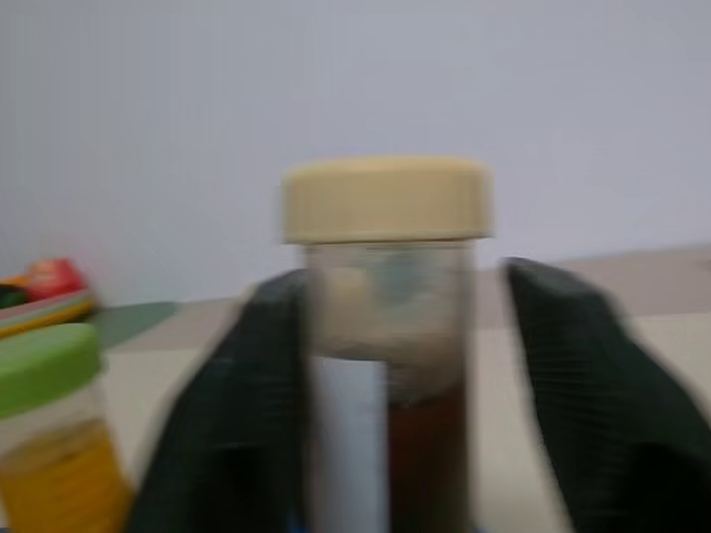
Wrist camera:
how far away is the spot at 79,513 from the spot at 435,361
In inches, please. 4.2 inches
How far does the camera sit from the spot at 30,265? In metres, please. 0.734 metres
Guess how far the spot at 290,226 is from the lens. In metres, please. 0.090 metres
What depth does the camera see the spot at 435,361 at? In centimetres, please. 8.7 centimetres
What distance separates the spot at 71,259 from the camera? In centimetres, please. 77.3 centimetres
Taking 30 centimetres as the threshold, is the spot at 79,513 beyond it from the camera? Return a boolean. false
